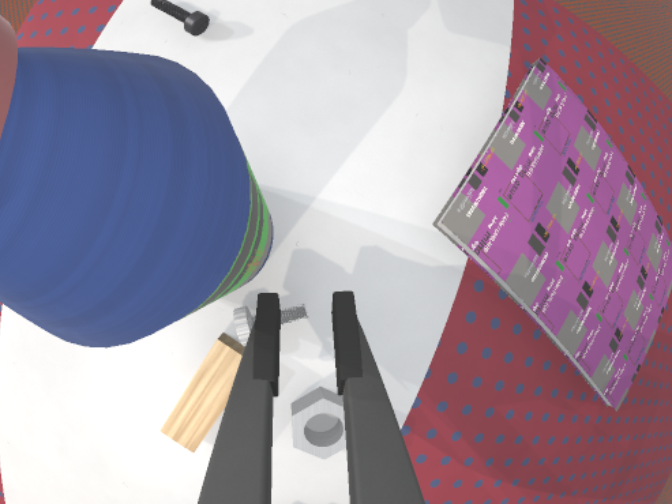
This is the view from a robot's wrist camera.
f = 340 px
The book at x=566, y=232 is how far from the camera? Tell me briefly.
The depth of the book at x=566, y=232 is 18.2 centimetres.
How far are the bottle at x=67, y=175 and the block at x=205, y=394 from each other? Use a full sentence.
Going straight from the bottle at x=67, y=175 to the block at x=205, y=394 covers 14.9 centimetres.
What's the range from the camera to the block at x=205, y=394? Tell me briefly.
The block at x=205, y=394 is at a depth of 14.8 centimetres.
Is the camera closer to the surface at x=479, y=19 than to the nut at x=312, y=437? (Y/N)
N
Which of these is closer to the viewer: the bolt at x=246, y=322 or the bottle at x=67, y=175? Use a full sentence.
The bolt at x=246, y=322 and the bottle at x=67, y=175 differ in depth, and the closer of them is the bottle.
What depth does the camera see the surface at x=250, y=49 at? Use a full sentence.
The distance from the camera to the surface at x=250, y=49 is 17.2 centimetres.
